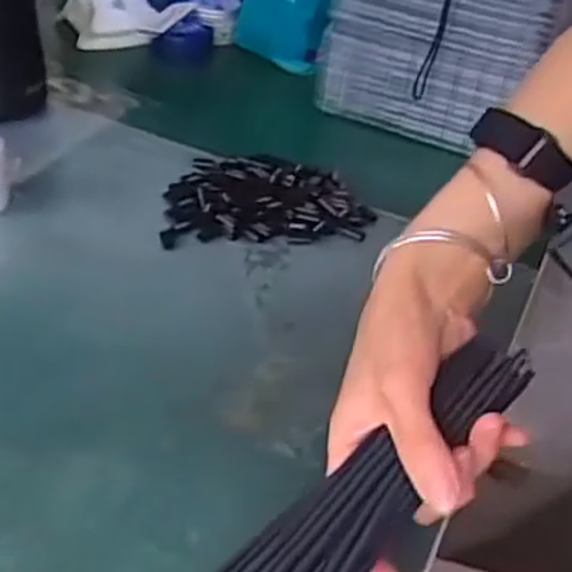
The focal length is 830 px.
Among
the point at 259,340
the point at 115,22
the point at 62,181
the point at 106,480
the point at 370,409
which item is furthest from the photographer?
the point at 115,22

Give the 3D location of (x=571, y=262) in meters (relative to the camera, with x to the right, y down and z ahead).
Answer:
(0.144, -0.012, 0.419)

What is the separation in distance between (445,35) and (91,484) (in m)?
0.499

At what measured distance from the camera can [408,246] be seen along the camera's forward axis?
0.427 m

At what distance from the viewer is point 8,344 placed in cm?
54.2

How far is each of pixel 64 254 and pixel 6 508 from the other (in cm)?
22.9

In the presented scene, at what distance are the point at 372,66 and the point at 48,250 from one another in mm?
361

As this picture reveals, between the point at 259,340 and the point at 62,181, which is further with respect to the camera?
the point at 62,181

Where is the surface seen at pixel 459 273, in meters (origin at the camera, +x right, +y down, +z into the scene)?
(0.090, -0.007, 0.431)

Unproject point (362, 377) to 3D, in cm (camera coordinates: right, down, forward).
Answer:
(3.7, 4.4, 40.9)

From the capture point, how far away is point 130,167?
29.10 inches

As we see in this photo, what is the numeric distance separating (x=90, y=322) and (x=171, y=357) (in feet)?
0.215

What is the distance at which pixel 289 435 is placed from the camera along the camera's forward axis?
50.3 cm

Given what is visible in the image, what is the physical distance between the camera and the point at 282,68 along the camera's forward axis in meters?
0.908

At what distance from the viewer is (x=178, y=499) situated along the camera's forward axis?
45.5 centimetres

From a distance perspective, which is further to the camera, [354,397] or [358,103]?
[358,103]

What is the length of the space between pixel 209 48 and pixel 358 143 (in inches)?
8.99

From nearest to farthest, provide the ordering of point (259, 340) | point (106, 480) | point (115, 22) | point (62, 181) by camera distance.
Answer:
point (106, 480)
point (259, 340)
point (62, 181)
point (115, 22)

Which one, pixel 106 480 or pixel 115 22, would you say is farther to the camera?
pixel 115 22

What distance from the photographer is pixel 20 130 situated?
0.765m

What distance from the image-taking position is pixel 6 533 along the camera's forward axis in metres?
0.431

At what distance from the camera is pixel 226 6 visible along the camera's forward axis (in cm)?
95.5

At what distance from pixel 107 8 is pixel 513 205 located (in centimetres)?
65.2
